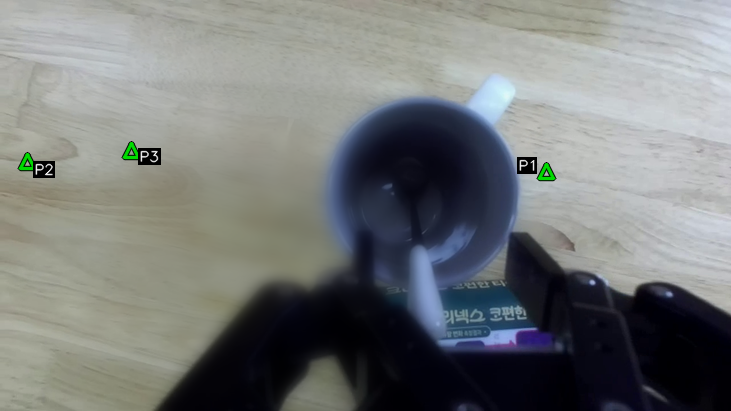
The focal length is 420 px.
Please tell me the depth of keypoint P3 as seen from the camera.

30.8 cm

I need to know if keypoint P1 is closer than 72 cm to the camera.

yes

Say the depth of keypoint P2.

30.9 cm

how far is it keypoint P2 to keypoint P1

38.1 cm

